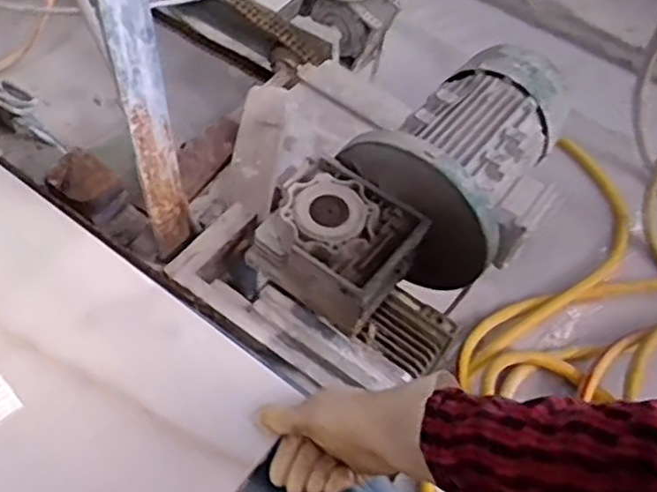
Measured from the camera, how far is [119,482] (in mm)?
594

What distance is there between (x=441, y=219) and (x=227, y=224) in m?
0.254

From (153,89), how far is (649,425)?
47.7cm

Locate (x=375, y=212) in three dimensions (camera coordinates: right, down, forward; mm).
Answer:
(46, -33, 692)

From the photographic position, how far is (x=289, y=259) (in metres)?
0.691

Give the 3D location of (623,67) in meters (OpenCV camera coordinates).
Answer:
(0.857, -0.521, 2.098)

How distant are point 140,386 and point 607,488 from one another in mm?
405

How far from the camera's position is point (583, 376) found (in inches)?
58.77

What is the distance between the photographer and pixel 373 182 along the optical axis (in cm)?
71.6

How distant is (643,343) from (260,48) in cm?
119.4

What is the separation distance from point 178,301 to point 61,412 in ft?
0.503

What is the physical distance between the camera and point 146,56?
23.38 inches

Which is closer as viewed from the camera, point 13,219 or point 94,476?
point 94,476

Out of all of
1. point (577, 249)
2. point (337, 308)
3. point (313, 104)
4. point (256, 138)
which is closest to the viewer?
point (337, 308)

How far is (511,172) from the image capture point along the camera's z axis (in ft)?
2.465

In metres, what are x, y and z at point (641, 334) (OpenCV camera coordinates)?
(0.678, 0.194, 1.557)

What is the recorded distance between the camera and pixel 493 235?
68.9cm

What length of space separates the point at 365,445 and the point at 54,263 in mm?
372

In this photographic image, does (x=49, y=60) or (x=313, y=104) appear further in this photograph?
(x=49, y=60)

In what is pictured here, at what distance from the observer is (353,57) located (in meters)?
1.650

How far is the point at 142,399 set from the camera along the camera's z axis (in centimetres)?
62.7

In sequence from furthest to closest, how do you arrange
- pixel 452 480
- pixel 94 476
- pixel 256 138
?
pixel 256 138, pixel 94 476, pixel 452 480

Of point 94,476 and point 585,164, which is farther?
point 585,164
